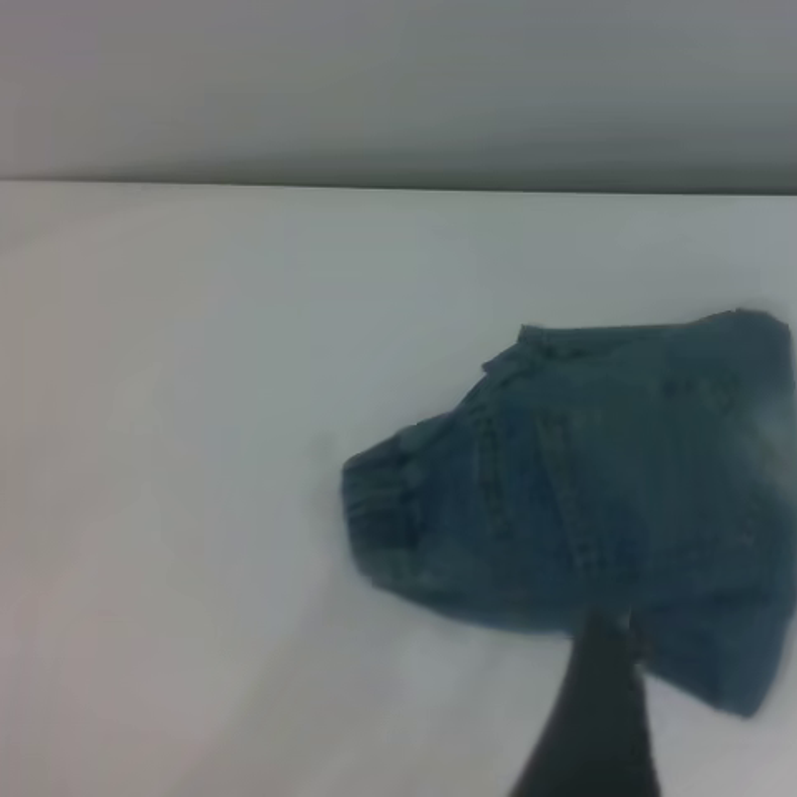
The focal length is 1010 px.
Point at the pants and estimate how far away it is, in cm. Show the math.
Position in the image: (605, 482)
Opposite edges: (539, 629), (644, 326)
Apparent size = sqrt((644 - 539)^2 + (629 - 326)^2) = 321 px
Physical size ≈ 21.5 cm
Distance = focal length * physical size / apparent size = 1010 * 21.5 / 321 = 67.6 cm
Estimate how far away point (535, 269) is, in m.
0.766
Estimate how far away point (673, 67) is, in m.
0.707
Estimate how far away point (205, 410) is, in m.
0.832
